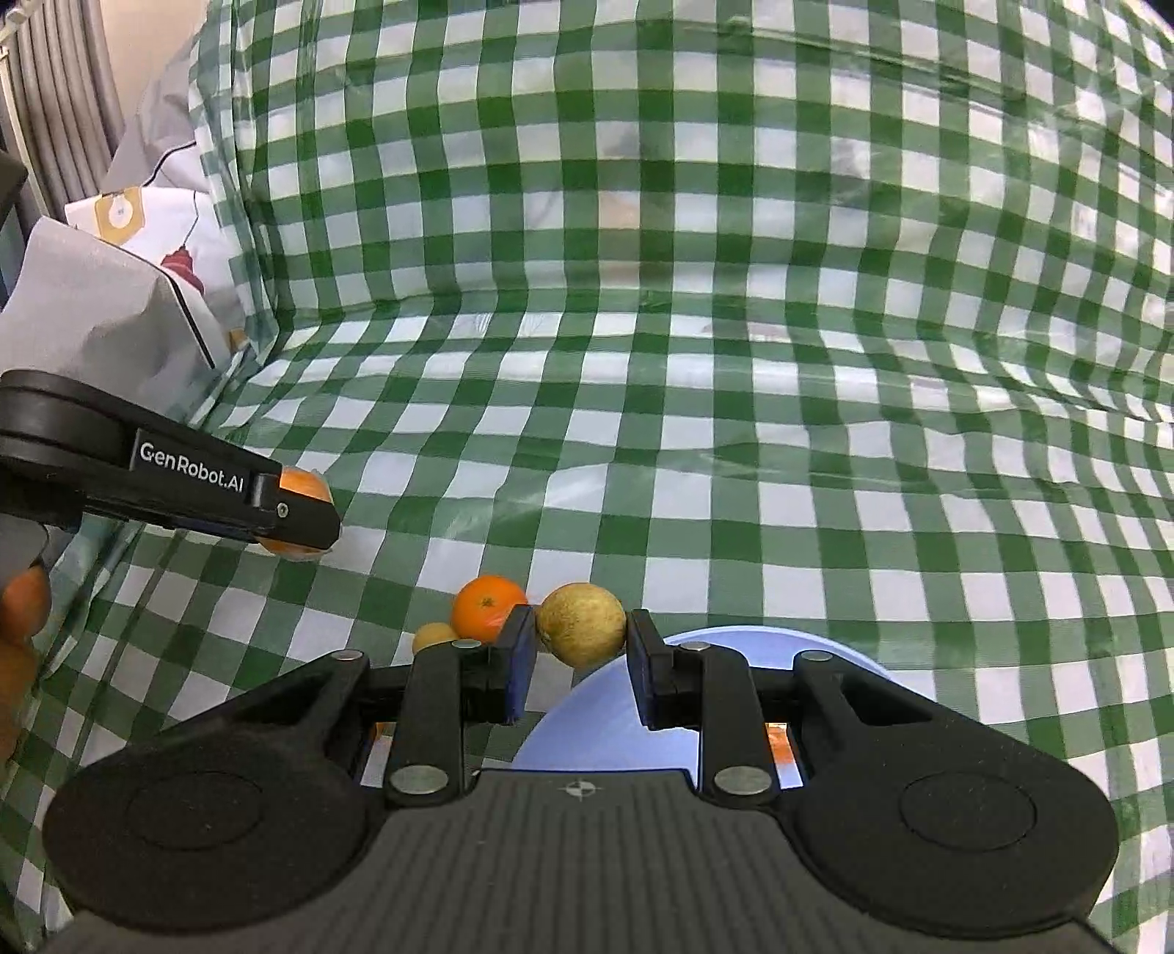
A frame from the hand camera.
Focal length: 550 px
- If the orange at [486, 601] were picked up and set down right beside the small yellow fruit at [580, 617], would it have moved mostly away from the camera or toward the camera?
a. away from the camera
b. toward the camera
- b
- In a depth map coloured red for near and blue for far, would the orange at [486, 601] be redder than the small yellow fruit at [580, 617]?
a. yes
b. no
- b
